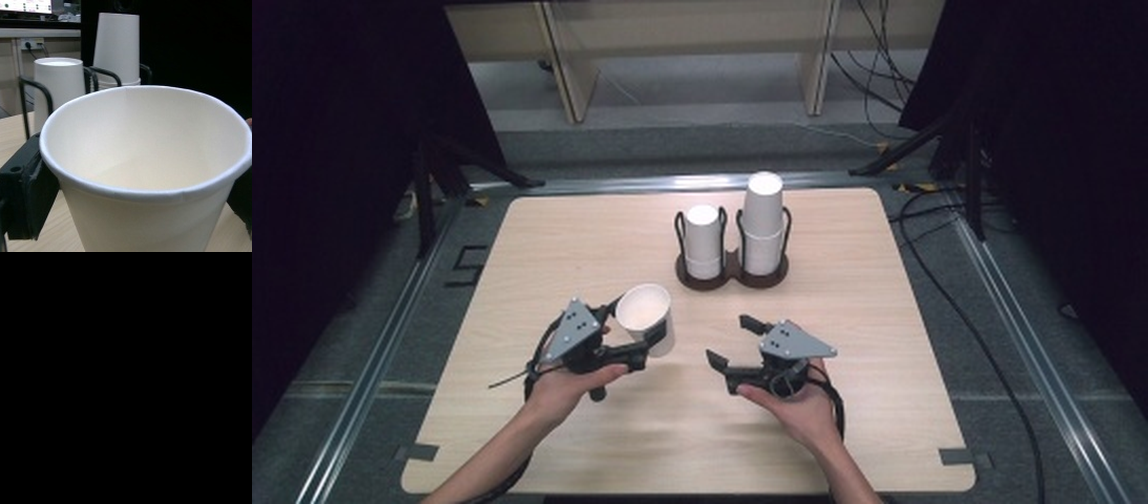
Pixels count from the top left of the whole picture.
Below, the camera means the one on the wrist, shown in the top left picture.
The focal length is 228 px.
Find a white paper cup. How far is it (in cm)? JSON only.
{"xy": [148, 173], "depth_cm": 13.0}
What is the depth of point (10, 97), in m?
1.682
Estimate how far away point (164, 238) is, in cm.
6.1
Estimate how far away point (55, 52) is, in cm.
158.9
